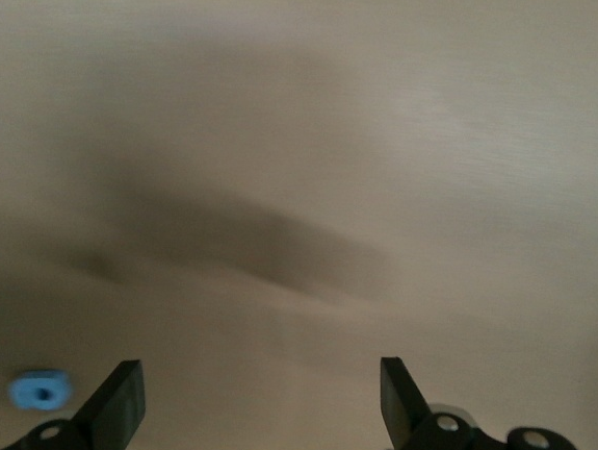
I want to know how far point (113, 443) is from the camera.
(A) 123 mm (B) 33 mm (C) 51 mm (D) 79 mm
Answer: (A)
What depth does the camera see point (259, 69) at?
(A) 798 mm (B) 192 mm (C) 391 mm
Answer: (B)
Please determine how far apart point (259, 69) and point (337, 280) are.
(A) 171 mm (B) 117 mm
Answer: (B)
If I'm looking through this camera, how far away is point (486, 293)?
(A) 220 mm (B) 736 mm (C) 402 mm (D) 1347 mm
Answer: (A)
How far from point (560, 364) is point (486, 293)?
(A) 123 mm (B) 243 mm (C) 63 mm
Answer: (C)
What's the range from the camera to point (337, 280)?
(A) 222 mm (B) 140 mm
Answer: (A)
